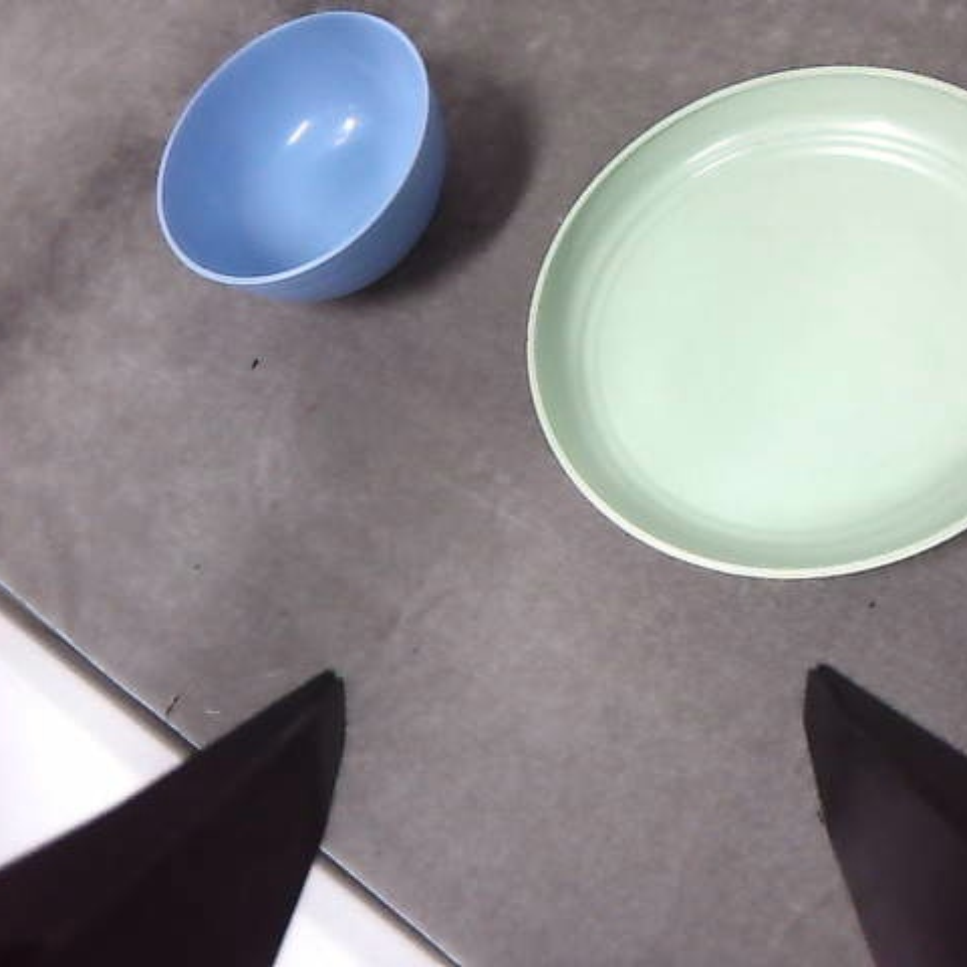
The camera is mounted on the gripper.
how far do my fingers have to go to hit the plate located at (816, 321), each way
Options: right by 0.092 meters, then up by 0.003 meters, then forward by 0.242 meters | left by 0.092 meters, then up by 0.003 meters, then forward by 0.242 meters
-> right by 0.092 meters, then up by 0.003 meters, then forward by 0.242 meters
